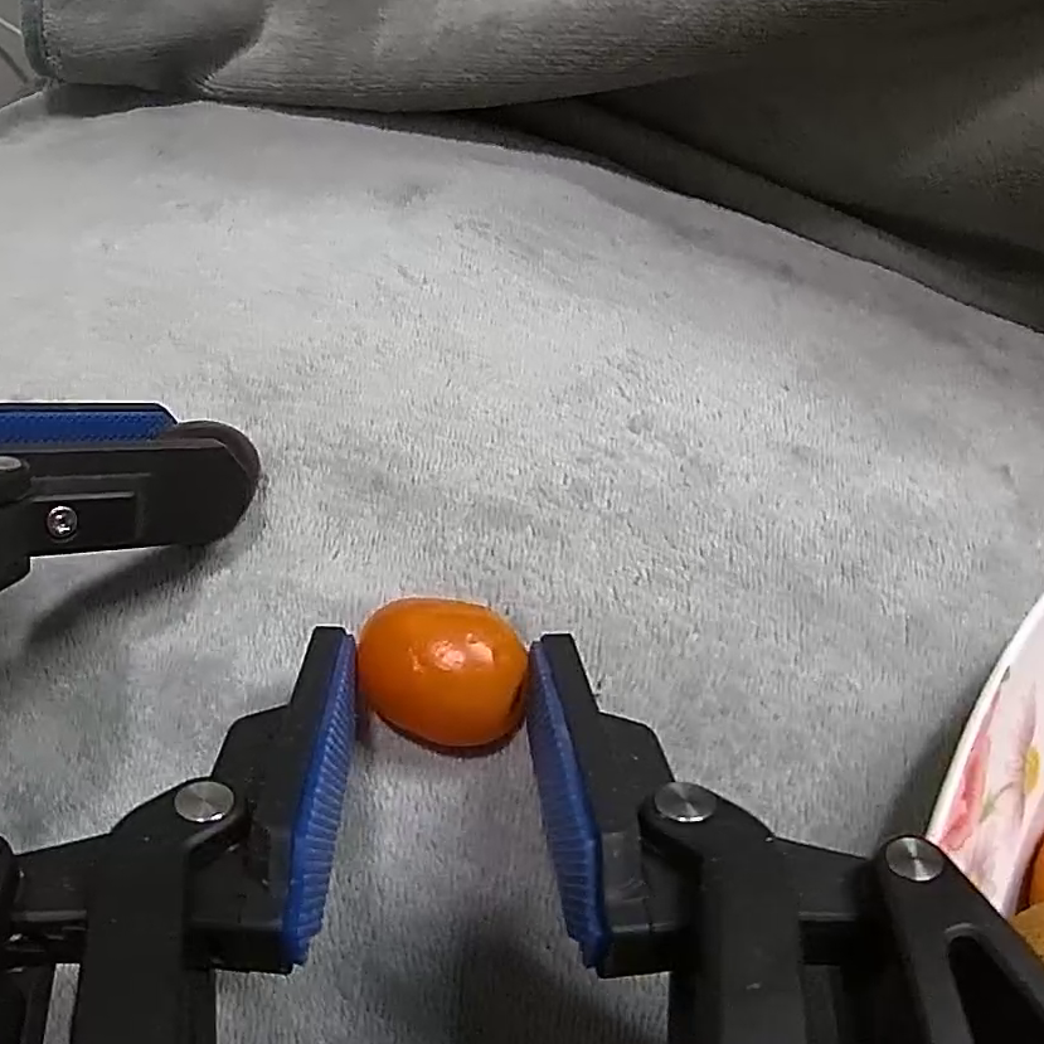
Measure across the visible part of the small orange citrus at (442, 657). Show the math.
Actual size ≈ 2.5 cm
Endpoints: (439, 752), (445, 598)
Size in the image = sqrt((445 - 439)^2 + (752 - 598)^2) = 154 px
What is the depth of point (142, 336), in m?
0.192
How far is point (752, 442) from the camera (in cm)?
15.6
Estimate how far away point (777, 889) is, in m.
0.063
